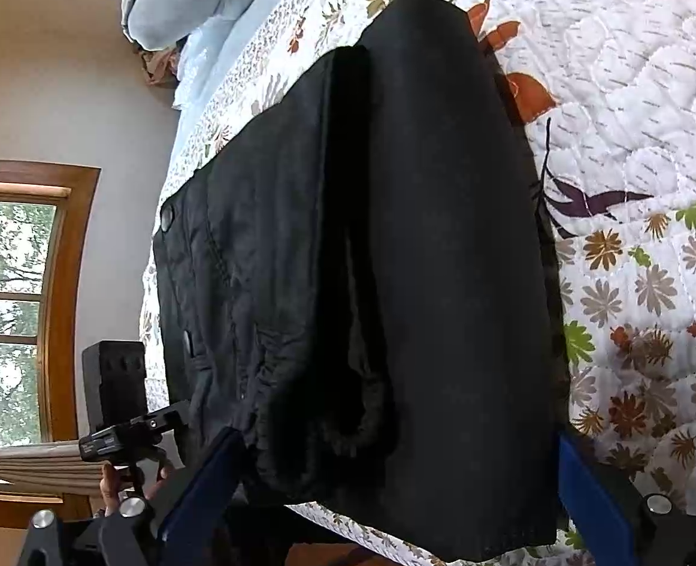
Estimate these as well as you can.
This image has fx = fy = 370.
Operator: Point (283, 123) is how far from the camera?
Robot: 148 millimeters
Operator: Depth-wise, which is further back, point (97, 216) or point (435, 381)?
Robot: point (97, 216)
Operator: Depth reading at point (169, 78)?
Robot: 1835 millimeters
